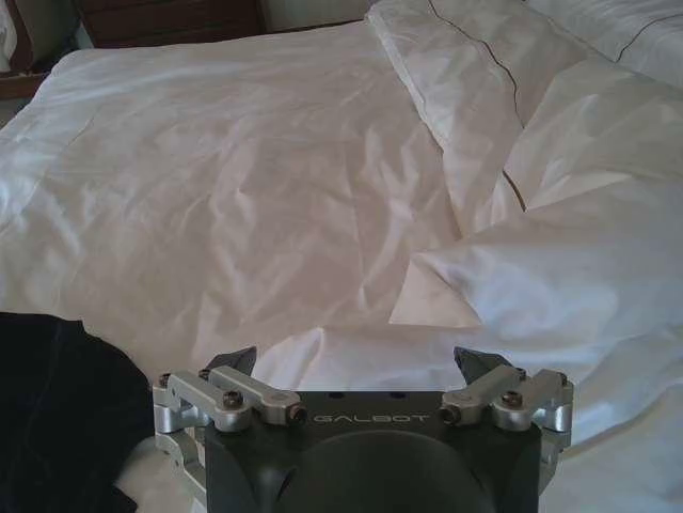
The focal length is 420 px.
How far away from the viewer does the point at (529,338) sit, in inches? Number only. 13.2
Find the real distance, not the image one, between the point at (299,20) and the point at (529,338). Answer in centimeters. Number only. 340.5
